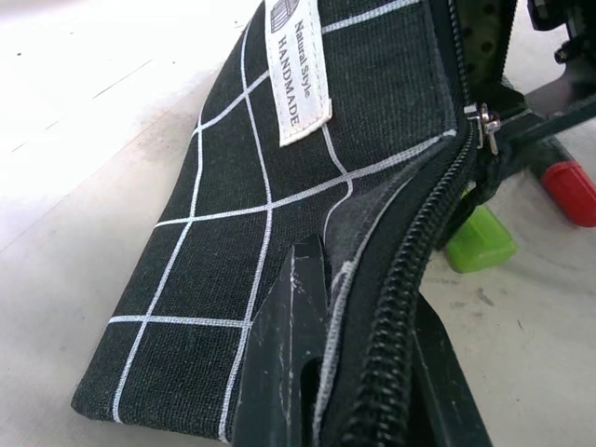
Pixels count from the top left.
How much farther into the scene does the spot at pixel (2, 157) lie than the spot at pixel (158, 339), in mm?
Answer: 60 mm
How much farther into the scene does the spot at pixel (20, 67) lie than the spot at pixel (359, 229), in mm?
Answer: 141 mm
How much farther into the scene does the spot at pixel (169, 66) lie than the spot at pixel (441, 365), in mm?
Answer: 157 mm
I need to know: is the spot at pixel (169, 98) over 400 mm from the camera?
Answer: nope
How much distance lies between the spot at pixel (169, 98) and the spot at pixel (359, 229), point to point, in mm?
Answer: 175 mm
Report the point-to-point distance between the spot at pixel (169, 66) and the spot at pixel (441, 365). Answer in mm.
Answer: 221 mm
